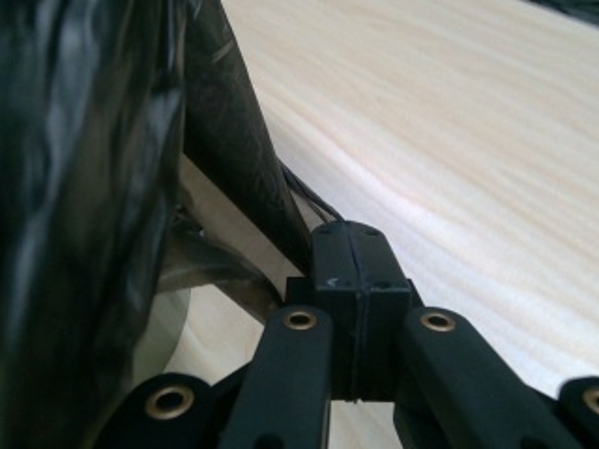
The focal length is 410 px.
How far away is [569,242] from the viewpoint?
8.37 inches

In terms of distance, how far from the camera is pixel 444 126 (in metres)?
0.268

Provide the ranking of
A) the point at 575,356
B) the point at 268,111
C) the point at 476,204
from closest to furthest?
the point at 575,356, the point at 476,204, the point at 268,111

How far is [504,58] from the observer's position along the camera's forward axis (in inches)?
11.98

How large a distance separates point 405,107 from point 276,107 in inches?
3.58

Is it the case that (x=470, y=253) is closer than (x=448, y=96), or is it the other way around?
(x=470, y=253)

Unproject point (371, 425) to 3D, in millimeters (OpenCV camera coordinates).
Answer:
(30, 85, 170)

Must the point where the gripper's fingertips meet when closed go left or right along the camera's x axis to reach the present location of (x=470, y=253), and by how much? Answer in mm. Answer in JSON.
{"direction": "right", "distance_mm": 81}

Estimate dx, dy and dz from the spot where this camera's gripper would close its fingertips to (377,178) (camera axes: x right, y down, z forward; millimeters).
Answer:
(37, -34, 135)

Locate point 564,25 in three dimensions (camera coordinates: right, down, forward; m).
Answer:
(0.214, -0.161, 0.324)

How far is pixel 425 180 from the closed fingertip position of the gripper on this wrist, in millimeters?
151

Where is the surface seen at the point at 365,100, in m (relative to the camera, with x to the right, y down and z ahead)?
(0.048, -0.089, 0.290)

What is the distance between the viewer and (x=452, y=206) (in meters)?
0.231

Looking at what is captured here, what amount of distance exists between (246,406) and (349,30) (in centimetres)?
34.8

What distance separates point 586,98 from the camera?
0.274 meters

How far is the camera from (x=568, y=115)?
0.266 metres

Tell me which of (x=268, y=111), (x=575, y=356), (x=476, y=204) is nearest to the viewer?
(x=575, y=356)

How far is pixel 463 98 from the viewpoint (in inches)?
11.13

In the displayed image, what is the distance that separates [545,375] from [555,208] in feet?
0.315

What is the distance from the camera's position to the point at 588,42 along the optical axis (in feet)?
1.012

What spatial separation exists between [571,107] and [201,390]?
30.6 centimetres

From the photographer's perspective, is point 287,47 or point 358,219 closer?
point 358,219

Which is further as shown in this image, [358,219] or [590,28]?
[590,28]

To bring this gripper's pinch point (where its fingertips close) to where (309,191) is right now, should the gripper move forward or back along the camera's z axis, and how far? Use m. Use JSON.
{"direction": "forward", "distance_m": 0.133}

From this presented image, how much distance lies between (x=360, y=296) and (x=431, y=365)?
20mm

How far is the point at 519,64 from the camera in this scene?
30.0 centimetres

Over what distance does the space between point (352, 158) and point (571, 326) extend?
0.148m
